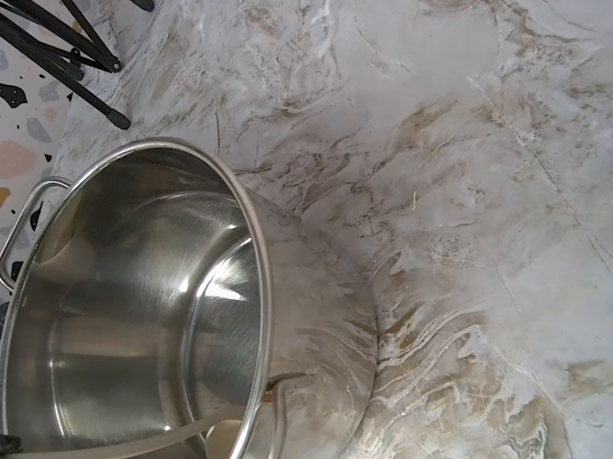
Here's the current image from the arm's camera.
Q1. camera distance: the spot at (72,421) less than the spot at (117,135)? Reply YES or NO.
A1. YES

Q2. Give the depth of the spot at (540,114) relative to the camera. Report lengths in millimetres. Tell me briefly.
A2. The spot at (540,114) sits about 336mm away.

Q3. what's the real distance the spot at (0,378) to the spot at (543,393)
Report lengths in millimetres. Tell me briefly.
A3. It comes to 433mm.

